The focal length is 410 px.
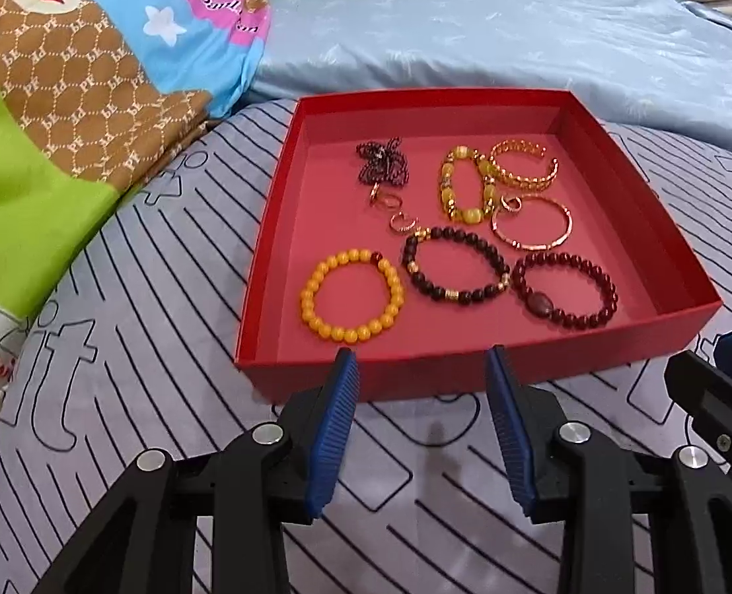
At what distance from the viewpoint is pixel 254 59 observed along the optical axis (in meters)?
0.40

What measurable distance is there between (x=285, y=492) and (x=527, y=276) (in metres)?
0.20

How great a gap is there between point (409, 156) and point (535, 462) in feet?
0.93

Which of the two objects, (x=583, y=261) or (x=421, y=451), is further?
(x=583, y=261)

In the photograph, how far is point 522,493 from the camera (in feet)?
0.23

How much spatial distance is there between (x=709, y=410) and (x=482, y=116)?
30.0 centimetres

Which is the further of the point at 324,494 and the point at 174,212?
the point at 174,212

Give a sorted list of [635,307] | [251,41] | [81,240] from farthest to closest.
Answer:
[251,41]
[81,240]
[635,307]

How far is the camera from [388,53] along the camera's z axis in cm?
37.4

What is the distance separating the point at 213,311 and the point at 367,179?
149mm

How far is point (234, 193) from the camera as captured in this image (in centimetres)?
31.1

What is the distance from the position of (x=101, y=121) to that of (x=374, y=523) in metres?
0.39

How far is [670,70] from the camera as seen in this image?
0.36 metres

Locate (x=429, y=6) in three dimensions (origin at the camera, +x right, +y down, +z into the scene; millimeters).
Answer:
(83, -430, 488)

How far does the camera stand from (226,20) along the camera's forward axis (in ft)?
1.37

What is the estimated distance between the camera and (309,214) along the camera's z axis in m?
0.28

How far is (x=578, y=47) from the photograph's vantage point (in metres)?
0.39

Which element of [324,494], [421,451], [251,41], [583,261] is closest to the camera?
[324,494]

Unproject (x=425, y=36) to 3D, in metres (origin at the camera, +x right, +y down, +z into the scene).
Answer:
(0.063, -0.307, 0.406)

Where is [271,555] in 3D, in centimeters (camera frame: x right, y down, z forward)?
(-1.6, 4.1, 5.4)

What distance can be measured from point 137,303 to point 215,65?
0.29 metres

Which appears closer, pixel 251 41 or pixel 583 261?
pixel 583 261

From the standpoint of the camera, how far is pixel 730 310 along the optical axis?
196mm
